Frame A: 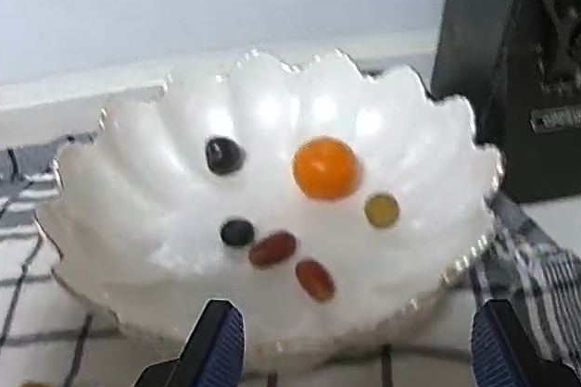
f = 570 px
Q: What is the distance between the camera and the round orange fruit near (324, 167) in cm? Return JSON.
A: {"result_cm": 38.7}
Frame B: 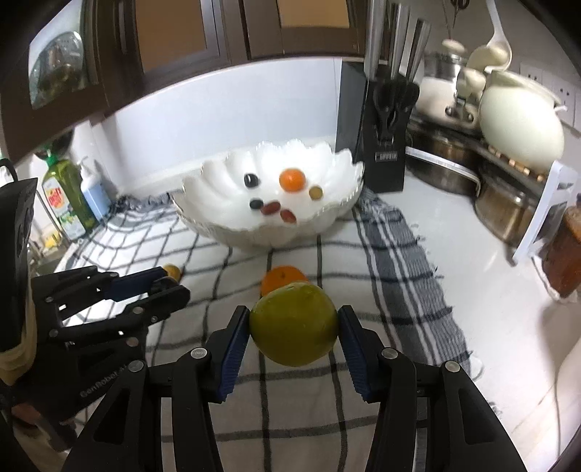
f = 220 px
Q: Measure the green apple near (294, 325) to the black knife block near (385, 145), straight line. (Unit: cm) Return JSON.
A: {"result_cm": 33.0}
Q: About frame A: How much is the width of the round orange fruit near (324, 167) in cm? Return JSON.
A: {"result_cm": 4.6}
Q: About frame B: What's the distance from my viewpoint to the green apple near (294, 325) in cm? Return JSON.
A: {"result_cm": 10.1}
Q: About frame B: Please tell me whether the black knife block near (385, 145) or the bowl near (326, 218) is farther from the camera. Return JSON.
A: {"result": "black knife block"}
